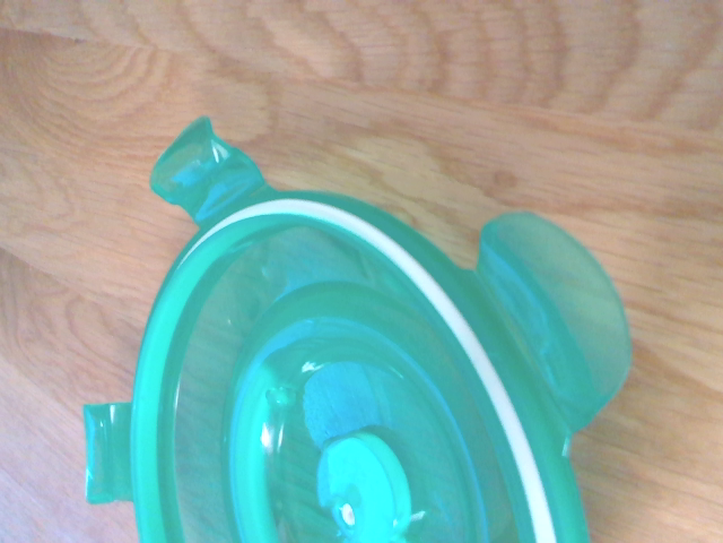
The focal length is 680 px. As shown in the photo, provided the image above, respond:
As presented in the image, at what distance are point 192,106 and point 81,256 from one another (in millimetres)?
88

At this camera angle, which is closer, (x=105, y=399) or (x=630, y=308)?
(x=630, y=308)

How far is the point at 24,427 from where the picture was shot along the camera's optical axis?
12.33 inches

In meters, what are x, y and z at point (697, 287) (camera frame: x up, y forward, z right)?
(-0.004, 0.136, 0.066)

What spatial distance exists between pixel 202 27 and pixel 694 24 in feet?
0.497

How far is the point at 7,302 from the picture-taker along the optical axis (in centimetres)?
32.0

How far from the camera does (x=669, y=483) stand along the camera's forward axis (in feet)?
0.460

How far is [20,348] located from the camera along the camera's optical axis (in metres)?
0.314

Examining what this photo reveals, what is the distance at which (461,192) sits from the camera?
16.8 cm

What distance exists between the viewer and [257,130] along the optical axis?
21.2cm

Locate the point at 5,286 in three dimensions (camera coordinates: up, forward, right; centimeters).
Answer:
(-1.0, 32.1, -16.6)

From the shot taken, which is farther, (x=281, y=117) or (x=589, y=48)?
(x=281, y=117)

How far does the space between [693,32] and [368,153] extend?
82mm

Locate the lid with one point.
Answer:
(339,397)

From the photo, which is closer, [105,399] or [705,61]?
[705,61]

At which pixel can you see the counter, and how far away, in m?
(475, 125), 0.165 m

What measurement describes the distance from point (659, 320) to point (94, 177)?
0.706 feet

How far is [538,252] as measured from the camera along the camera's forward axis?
0.503 ft

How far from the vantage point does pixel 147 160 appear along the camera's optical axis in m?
0.248
